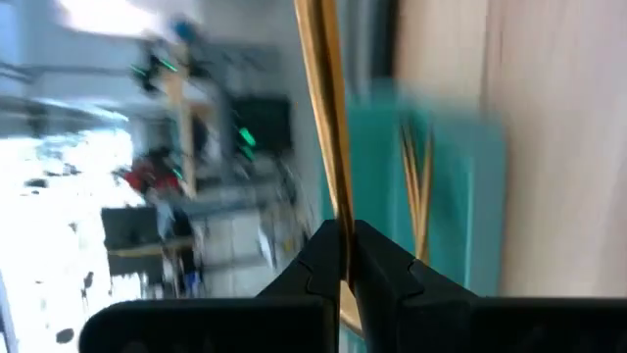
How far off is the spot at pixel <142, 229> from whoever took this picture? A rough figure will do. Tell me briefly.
2.6m, roughly.

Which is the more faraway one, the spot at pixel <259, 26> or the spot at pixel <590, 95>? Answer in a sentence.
The spot at pixel <259, 26> is the farther one.

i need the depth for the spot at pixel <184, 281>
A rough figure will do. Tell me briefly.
About 2.8m.

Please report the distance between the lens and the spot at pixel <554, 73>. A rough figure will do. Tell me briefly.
Looks like 0.2m.

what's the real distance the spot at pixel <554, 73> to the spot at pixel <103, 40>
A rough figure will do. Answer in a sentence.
They're about 4.0m apart.

